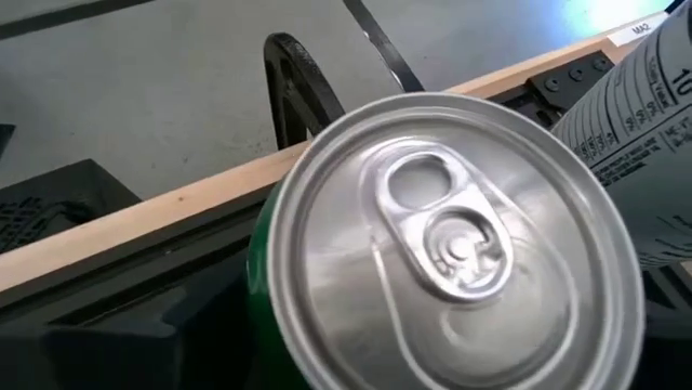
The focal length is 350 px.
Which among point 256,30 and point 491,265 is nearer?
point 491,265

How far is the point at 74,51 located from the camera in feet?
3.908

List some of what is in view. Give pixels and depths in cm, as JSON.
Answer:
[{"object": "pale printed can", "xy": [638, 142], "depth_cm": 7.9}, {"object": "green soda can", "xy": [454, 260], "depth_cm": 6.2}]

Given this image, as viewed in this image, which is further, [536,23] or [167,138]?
[536,23]

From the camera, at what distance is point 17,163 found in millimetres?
1027

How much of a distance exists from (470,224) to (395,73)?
130.2 cm

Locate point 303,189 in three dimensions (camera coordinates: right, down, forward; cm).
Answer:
(-0.9, -0.1, 6.8)

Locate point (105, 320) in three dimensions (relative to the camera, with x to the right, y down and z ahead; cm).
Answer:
(-10.6, 5.4, 15.1)

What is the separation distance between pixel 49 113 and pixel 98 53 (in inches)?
10.40

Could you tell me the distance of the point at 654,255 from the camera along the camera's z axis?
0.094 meters

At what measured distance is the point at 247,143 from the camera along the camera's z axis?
3.683 ft

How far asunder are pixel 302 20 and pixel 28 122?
96.3 cm

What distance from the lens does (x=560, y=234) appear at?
0.066m

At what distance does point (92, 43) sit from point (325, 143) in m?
1.539

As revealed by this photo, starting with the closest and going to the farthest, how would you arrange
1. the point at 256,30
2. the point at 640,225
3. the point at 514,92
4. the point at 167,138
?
1. the point at 640,225
2. the point at 514,92
3. the point at 167,138
4. the point at 256,30

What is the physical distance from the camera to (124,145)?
1.082 m

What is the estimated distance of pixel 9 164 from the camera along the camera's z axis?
1.023 m

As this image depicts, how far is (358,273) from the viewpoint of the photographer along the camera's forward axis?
2.42 inches
